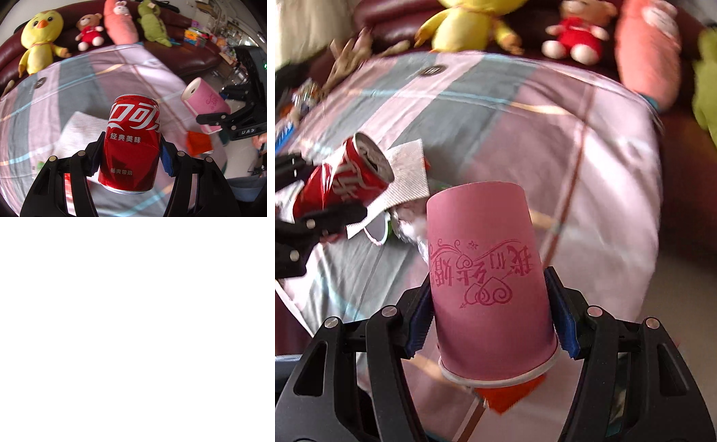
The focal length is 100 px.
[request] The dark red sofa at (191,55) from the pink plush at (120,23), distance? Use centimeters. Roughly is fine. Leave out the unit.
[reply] 70
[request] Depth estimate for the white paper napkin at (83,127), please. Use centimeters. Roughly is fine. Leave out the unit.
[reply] 20
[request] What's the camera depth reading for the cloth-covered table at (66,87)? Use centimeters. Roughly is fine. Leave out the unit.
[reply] 31
